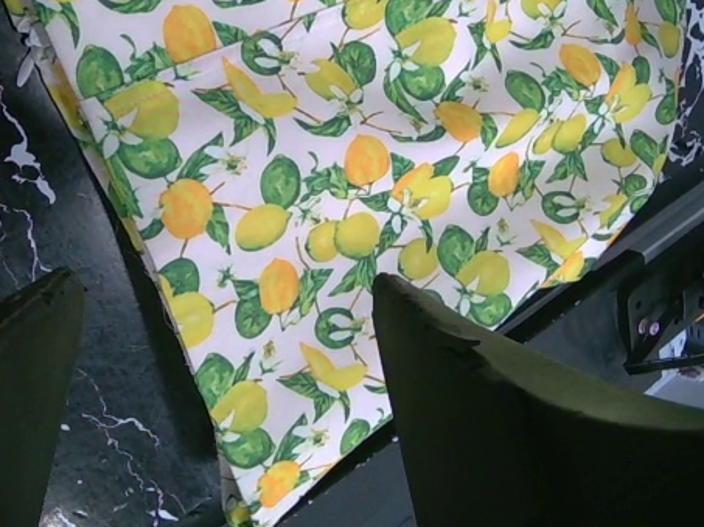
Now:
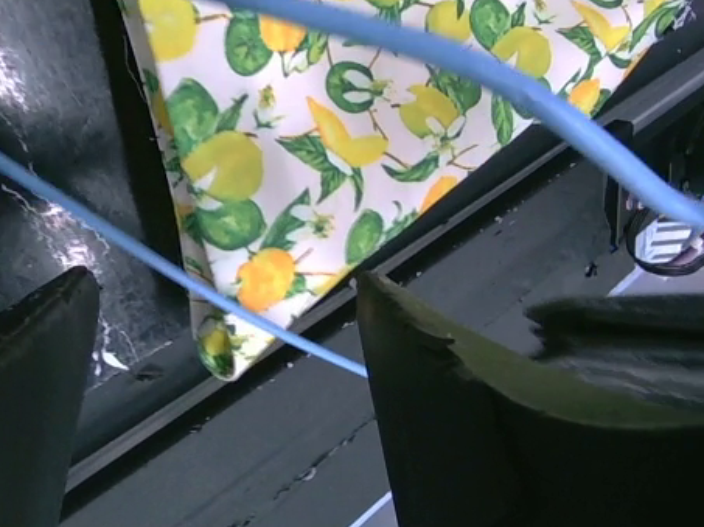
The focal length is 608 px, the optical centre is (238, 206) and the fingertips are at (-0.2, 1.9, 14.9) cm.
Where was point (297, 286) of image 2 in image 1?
[303, 478]
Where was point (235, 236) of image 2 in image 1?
[252, 457]
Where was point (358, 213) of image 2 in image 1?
[347, 423]
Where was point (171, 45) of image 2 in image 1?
[197, 334]
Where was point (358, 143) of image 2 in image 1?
[342, 372]
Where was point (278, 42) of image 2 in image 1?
[276, 307]
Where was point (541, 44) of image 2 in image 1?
[501, 265]
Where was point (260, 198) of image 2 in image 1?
[267, 425]
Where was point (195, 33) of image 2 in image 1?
[213, 320]
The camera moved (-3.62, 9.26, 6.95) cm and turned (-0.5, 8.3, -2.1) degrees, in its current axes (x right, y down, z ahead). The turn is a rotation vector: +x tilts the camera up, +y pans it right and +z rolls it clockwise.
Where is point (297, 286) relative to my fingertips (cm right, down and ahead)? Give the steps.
In image 1: (303, 478)
Lens distortion: small
Corrected for the turn = (303, 478) rotated by (0.5, -8.3, 2.1) degrees = (205, 471)
Shift in y = 471 - 286 = 185 px
Pixels from centre = 471 - 206 = 265 px
Depth = (focal length × move down - pixels from centre × move ahead) / shift = (608 × 9.26 - 265 × 6.95) / 185 = (5630.08 - 1841.75) / 185 = 3788.33 / 185 = 20.5 cm
Right of the camera = (x - centre x) × depth / focal length = (297 - 238) × 20.5 / 608 = 2.0 cm
Down from the camera = (y - centre y) × depth / focal length = (286 - 206) × 20.5 / 608 = 2.7 cm
From the fingertips = (right, down, depth) - fingertips = (2.0, 2.7, 20.5) - (-0.2, 1.9, 14.9) = (2.2, 0.8, 5.6) cm
If I closed now, would that point be between the fingertips? no
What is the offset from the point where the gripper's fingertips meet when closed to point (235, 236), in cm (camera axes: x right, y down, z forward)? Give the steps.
In image 1: (252, 457)
Lens distortion: small
Corrected for the turn = (252, 457) rotated by (0.5, -8.3, 2.1) degrees = (154, 452)
Shift in y = 452 - 236 = 216 px
Pixels from centre = 452 - 206 = 246 px
Depth = (focal length × move down - pixels from centre × move ahead) / shift = (608 × 9.26 - 246 × 6.95) / 216 = (5630.08 - 1709.7) / 216 = 3920.38 / 216 = 18.1 cm
Right of the camera = (x - centre x) × depth / focal length = (235 - 238) × 18.1 / 608 = -0.1 cm
Down from the camera = (y - centre y) × depth / focal length = (236 - 206) × 18.1 / 608 = 0.9 cm
From the fingertips = (right, down, depth) - fingertips = (-0.1, 0.9, 18.1) - (-0.2, 1.9, 14.9) = (0.1, -1.0, 3.2) cm
If I closed now, would that point be between the fingertips? no
